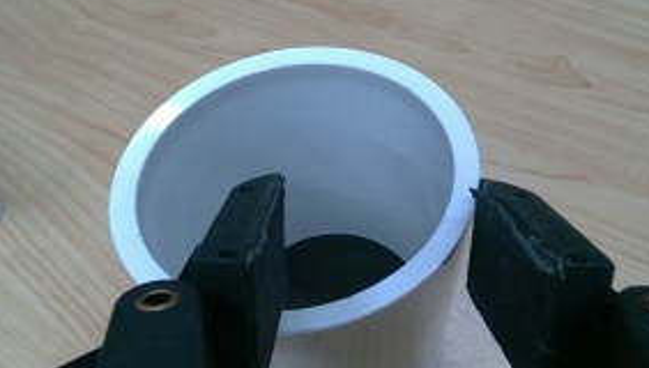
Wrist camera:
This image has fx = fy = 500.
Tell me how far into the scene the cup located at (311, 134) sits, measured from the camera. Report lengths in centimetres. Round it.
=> The cup located at (311, 134) lies at roughly 17 centimetres from the camera.
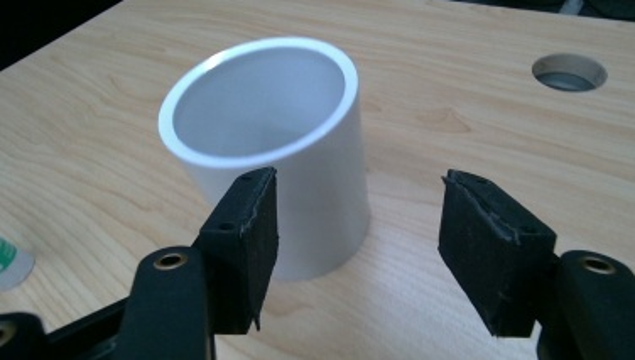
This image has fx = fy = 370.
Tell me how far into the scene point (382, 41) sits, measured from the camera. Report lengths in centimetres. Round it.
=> Point (382, 41) lies at roughly 34 centimetres from the camera.
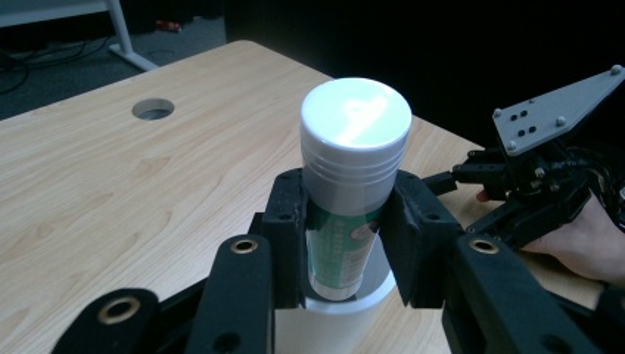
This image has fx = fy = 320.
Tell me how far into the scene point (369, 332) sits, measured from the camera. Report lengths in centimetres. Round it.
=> Point (369, 332) lies at roughly 24 centimetres from the camera.
